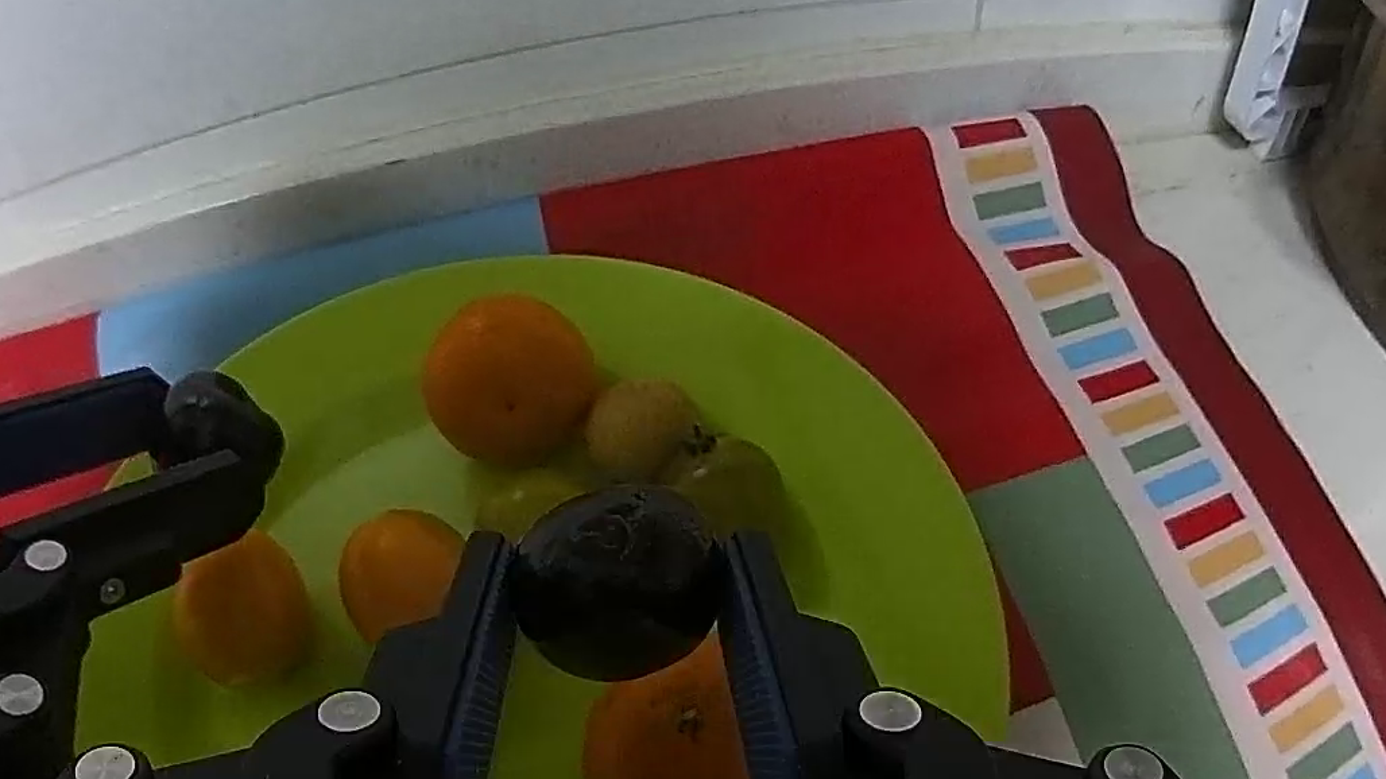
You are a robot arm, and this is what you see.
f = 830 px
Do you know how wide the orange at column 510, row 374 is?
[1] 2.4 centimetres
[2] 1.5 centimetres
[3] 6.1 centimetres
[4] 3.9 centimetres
4

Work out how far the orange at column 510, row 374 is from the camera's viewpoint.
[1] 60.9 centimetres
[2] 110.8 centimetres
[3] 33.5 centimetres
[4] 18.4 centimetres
4

